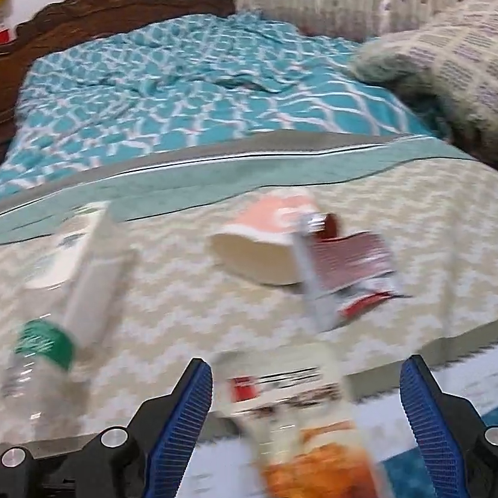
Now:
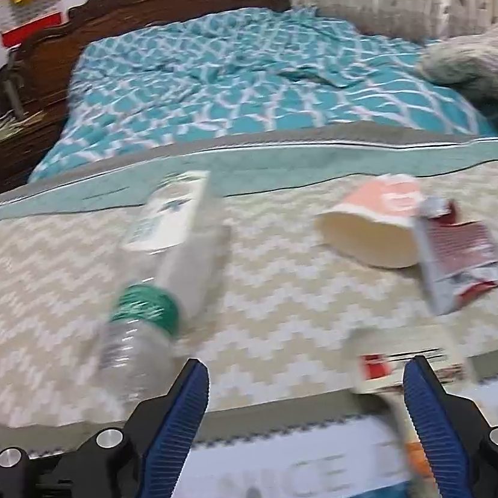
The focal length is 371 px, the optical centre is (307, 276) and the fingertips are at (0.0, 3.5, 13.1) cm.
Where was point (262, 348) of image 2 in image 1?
[148, 372]
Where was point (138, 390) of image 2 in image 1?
[39, 415]
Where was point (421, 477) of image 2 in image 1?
out of view
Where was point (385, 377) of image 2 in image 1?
[253, 399]
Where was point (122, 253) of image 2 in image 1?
[26, 290]
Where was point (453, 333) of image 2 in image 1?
[335, 351]
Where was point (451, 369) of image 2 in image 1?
[323, 389]
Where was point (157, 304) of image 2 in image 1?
[48, 337]
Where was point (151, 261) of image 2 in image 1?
[56, 294]
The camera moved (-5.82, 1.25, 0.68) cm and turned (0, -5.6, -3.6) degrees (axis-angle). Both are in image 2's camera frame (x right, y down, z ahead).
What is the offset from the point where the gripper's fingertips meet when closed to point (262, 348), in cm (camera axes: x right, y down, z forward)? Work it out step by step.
Match in image 1: (148, 372)
Lens distortion: too large to triangulate
Depth by eye ≈ 22.5 cm
Right of the camera ≈ -2.8 cm
Down from the camera ≈ 4.5 cm
From the fingertips = (right, down, depth) − fingertips = (-2.8, 4.5, 22.5) − (0.0, 3.5, 13.1) = (-2.8, 1.0, 9.4) cm
Between the fingers? no
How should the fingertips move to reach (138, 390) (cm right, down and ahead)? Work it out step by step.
Match in image 1: (39, 415)
Lens distortion: too large to triangulate
Depth by eye ≈ 16.4 cm
Right of the camera ≈ -8.4 cm
Down from the camera ≈ 5.7 cm
From the fingertips = (right, down, depth) − fingertips = (-8.4, 5.7, 16.4) − (0.0, 3.5, 13.1) = (-8.4, 2.2, 3.3) cm
Between the fingers? no
